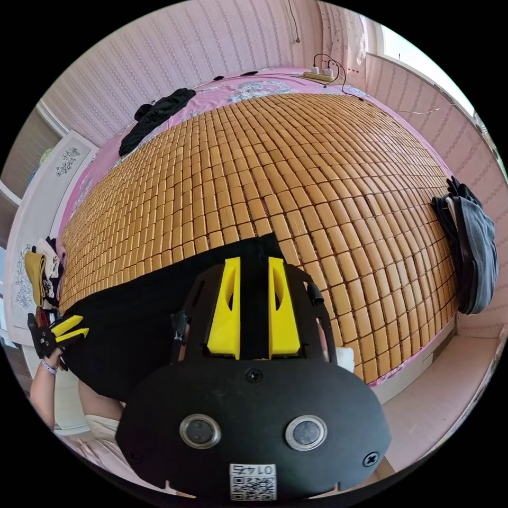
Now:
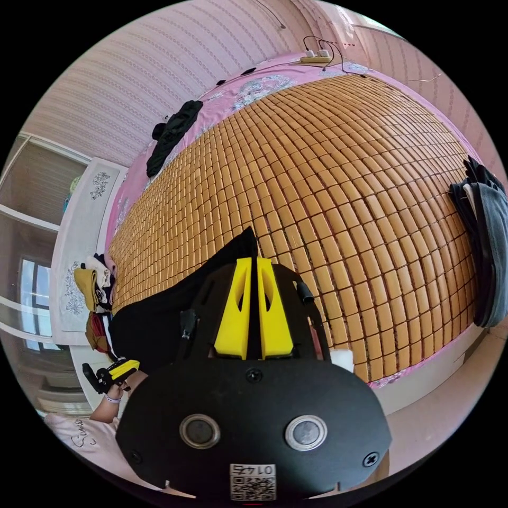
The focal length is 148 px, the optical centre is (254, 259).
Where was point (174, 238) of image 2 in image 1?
[137, 219]
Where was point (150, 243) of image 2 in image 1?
[106, 225]
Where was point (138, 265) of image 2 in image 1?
[89, 253]
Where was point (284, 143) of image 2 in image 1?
[284, 136]
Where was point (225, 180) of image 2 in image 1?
[214, 159]
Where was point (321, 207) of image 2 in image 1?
[325, 197]
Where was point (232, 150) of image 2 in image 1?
[224, 134]
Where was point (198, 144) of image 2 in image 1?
[185, 126]
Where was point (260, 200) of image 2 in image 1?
[255, 183]
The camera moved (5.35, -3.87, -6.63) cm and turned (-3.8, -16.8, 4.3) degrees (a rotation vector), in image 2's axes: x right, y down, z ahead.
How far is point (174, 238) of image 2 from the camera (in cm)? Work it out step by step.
In image 1: (137, 219)
Lens distortion: too large to triangulate
Depth ≈ 45.1 cm
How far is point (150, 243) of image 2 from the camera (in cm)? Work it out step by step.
In image 1: (106, 225)
Lens distortion: too large to triangulate
Depth ≈ 53.5 cm
